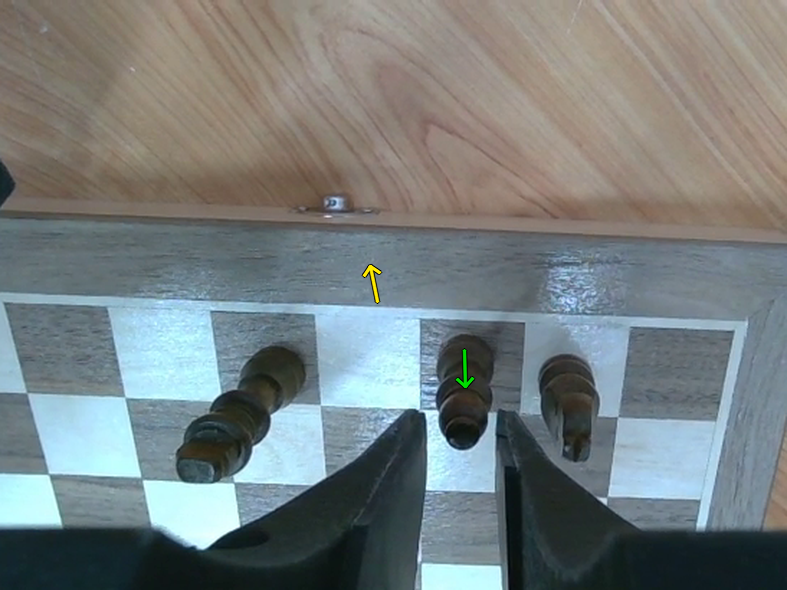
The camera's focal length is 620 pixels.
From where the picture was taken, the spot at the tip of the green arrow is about 16.1 centimetres away.
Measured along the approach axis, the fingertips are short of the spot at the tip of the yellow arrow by 4.8 centimetres.
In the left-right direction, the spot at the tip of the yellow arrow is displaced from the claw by 2.7 centimetres left.
